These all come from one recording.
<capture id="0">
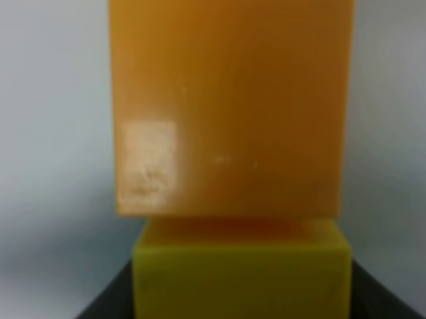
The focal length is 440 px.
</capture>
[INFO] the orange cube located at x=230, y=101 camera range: 8.4 centimeters.
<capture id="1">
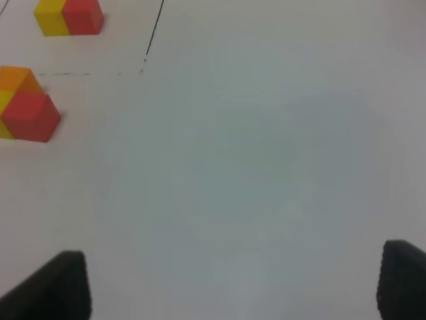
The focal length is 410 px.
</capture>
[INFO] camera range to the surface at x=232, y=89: 51.3 centimeters.
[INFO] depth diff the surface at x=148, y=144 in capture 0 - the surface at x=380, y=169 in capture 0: -2.9 centimeters.
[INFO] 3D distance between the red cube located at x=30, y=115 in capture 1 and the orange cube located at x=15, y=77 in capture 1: 7.2 centimeters.
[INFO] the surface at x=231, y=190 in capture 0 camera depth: 8.7 centimeters.
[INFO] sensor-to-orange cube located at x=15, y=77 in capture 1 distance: 48.9 centimeters.
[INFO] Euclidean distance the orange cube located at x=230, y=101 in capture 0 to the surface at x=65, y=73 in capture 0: 5.3 centimeters.
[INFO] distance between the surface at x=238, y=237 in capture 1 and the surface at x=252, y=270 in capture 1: 3.4 centimeters.
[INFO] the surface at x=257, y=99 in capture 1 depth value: 49.9 centimeters.
